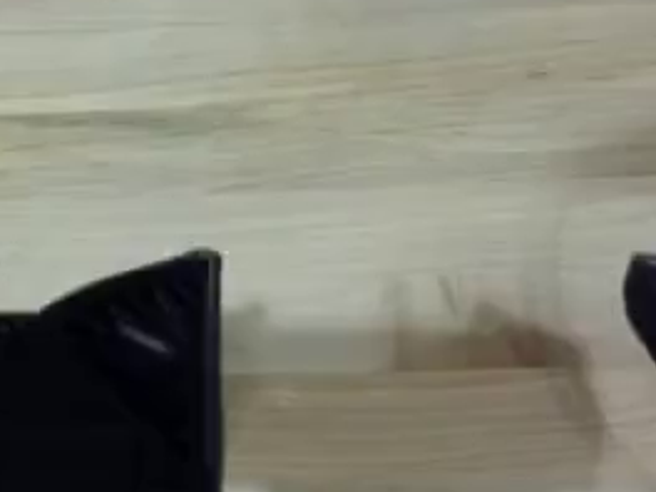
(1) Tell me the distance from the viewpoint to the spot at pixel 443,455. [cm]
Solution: Looks like 43.5 cm.
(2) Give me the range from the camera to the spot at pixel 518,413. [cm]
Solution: The spot at pixel 518,413 sits about 44.0 cm away.
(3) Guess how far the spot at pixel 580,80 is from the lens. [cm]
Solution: It's roughly 47.3 cm from the lens.
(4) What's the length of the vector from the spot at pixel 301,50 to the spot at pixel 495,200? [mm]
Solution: About 125 mm, straight-line.
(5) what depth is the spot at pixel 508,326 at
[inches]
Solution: 17.6 in or so.
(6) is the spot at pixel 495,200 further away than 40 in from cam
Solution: Nope.
